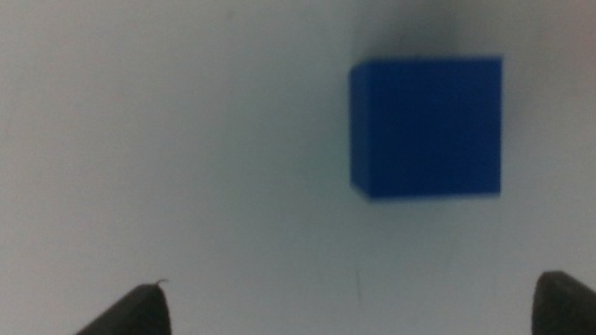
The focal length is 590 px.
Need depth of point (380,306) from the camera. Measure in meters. 0.267 m.
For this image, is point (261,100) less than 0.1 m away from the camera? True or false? False.
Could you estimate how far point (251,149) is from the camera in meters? 0.258 m.
